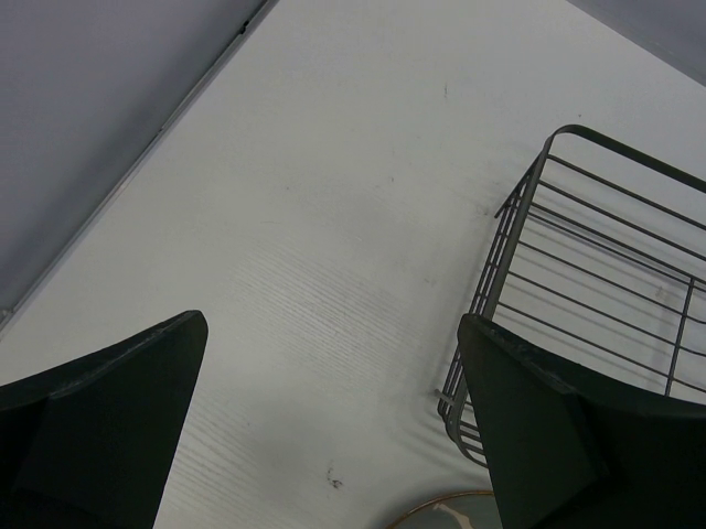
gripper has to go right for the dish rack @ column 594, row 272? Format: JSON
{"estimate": true}

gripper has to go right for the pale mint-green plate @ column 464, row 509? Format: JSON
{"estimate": true}

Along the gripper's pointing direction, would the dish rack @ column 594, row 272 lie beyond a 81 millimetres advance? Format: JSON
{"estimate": true}

